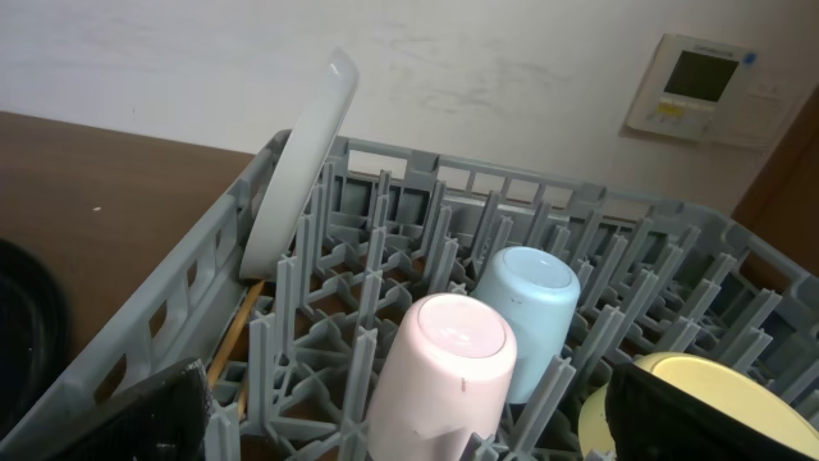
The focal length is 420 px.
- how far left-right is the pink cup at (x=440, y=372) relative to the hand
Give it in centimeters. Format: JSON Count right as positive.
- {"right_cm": 1.5}
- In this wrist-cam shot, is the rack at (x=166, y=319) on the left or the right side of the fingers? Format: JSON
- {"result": "left"}
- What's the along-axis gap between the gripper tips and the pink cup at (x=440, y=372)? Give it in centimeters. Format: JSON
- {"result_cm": 7.0}
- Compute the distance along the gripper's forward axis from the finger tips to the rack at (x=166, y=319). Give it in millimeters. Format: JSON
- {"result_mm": 108}
